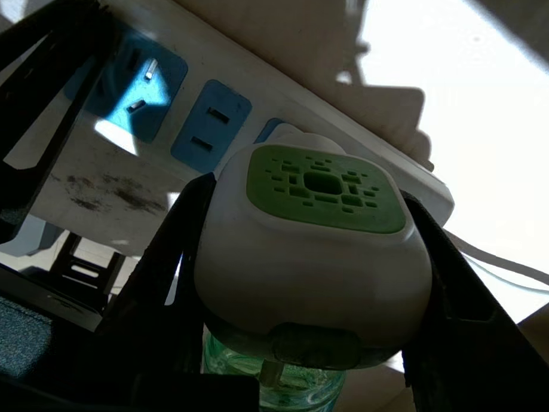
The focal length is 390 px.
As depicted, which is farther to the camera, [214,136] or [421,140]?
[421,140]

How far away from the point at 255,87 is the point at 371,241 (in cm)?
7.5

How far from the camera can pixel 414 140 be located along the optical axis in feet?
0.565

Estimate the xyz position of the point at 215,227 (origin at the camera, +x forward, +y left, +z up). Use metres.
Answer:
(0.080, 0.012, -0.004)

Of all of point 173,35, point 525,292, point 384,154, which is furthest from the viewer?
point 525,292

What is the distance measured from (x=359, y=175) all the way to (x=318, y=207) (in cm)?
1.9

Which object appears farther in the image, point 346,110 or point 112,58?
point 346,110

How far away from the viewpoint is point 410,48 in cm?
14.8

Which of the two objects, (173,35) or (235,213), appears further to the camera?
(173,35)

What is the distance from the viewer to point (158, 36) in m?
0.123

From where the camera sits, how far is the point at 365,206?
85 mm

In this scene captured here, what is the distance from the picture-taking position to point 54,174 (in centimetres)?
18.2

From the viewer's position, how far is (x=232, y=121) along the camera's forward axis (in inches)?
5.27

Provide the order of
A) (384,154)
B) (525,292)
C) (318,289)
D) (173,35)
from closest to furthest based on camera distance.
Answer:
(318,289)
(173,35)
(384,154)
(525,292)

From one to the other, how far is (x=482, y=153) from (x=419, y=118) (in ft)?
0.123

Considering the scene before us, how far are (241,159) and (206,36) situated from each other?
5.9 centimetres

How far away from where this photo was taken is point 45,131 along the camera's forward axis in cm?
16.4

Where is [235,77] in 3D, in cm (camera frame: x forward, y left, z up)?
(12.9, 1.3, 4.3)

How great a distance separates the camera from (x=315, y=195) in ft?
0.278

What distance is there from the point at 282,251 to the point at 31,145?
0.487 ft

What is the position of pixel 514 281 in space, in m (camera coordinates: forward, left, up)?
(0.221, -0.137, -0.043)

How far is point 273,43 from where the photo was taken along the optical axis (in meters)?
0.147
